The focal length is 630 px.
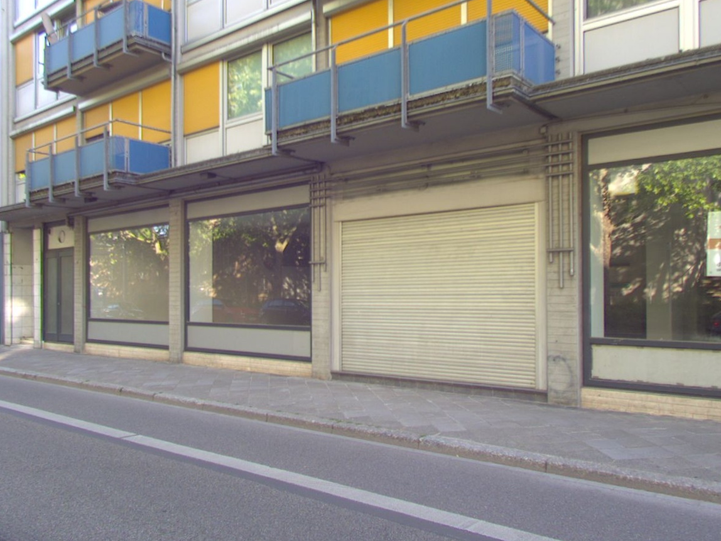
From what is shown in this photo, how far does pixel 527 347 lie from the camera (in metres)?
8.56

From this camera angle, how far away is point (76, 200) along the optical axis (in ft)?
44.7

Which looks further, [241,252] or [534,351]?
[241,252]

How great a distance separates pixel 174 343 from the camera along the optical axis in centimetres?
1282

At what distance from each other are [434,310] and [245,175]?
14.6ft

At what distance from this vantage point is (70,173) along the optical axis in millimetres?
12871

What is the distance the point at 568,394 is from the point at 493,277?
179 centimetres

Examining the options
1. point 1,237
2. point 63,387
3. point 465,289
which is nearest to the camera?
point 465,289

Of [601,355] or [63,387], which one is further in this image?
[63,387]

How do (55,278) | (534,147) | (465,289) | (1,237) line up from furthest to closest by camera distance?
1. (1,237)
2. (55,278)
3. (465,289)
4. (534,147)

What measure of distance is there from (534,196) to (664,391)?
2.76 m

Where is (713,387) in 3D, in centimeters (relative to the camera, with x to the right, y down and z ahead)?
(387, 127, 731)

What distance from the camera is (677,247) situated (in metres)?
12.6

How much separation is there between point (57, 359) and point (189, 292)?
174 inches

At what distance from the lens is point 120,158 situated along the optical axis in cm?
1197

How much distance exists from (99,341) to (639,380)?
11.9 meters

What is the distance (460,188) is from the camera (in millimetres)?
9143

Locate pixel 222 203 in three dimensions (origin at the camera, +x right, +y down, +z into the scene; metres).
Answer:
(-2.75, -1.29, 12.22)

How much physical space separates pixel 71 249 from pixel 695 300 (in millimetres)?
14784

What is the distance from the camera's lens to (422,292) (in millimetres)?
9479

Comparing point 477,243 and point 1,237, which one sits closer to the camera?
point 477,243

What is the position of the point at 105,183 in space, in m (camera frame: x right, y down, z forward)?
(-5.02, -1.66, 11.94)

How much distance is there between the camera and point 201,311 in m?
13.1
